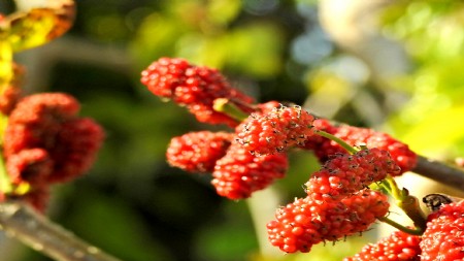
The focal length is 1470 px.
Let me know the depth of the red mulberry at (324, 220).
Answer:
About 26.7cm
Let me know the depth of the unripe mulberry at (359, 140).
Answer:
About 30.0cm
What's the as-the-crow-flies distance from the unripe mulberry at (359, 140) to the red mulberry at (324, 220)?
Answer:
About 3.8cm
What would the red mulberry at (324, 220) measure tip to tip?
Answer:
About 2.3cm
Guess the length of the unripe mulberry at (359, 140).
Answer:
About 2.2cm
